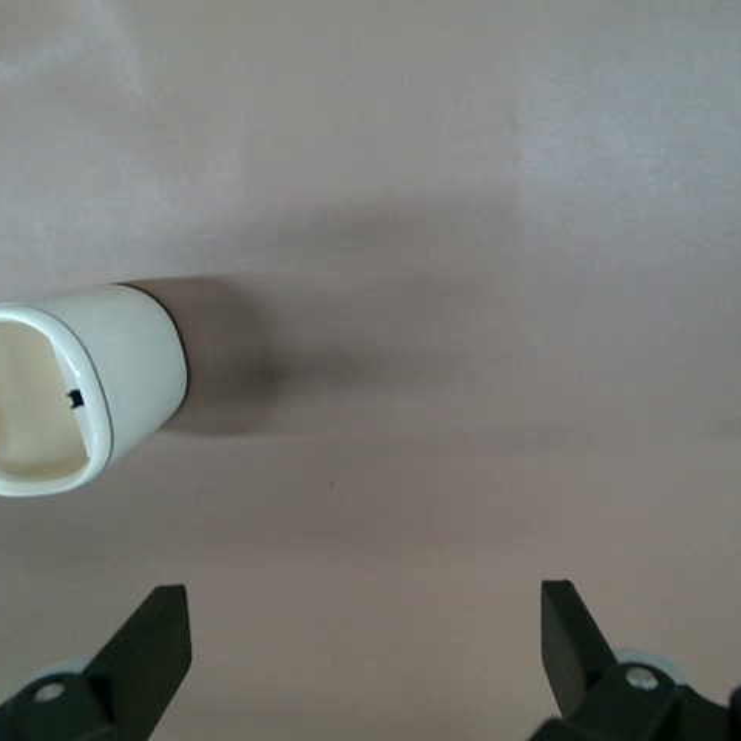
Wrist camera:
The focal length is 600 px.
where's the bin at pixel column 77, row 386 from the tool tip, lateral vertical and depth
(1) right by 0.20 m / up by 0.01 m / forward by 0.23 m
(2) left by 0.20 m / up by 0.01 m / forward by 0.23 m
-> 2
